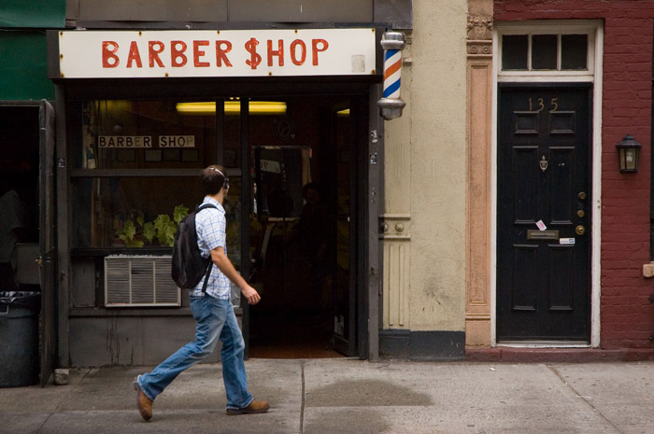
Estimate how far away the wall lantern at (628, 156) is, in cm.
838.3
